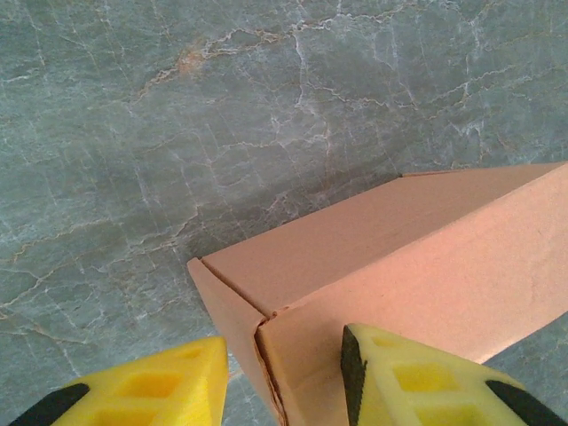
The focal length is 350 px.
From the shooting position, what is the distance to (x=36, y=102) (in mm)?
148

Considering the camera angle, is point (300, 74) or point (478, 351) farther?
point (300, 74)

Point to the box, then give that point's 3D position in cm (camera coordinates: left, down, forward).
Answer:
[399,257], at (-3.5, 1.3, 10.0)

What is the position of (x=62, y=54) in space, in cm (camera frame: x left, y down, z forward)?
(9.5, -6.9, 15.1)

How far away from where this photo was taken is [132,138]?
16.5 centimetres

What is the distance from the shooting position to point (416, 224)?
4.63 inches

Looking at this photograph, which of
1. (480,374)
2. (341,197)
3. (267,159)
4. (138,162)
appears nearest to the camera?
(480,374)

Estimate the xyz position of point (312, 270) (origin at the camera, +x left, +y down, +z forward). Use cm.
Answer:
(-1.0, 1.7, 10.6)

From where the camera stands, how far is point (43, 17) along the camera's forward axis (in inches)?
5.78

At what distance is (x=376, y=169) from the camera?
226 mm

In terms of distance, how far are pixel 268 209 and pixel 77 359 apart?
0.12m

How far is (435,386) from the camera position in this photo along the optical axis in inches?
2.59

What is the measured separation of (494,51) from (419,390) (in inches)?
11.21

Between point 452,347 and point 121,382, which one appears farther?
point 452,347

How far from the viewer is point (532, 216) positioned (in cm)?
11.8

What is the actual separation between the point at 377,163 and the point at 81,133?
168mm

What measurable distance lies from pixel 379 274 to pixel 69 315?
144 mm

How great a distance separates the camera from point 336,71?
20.7 cm
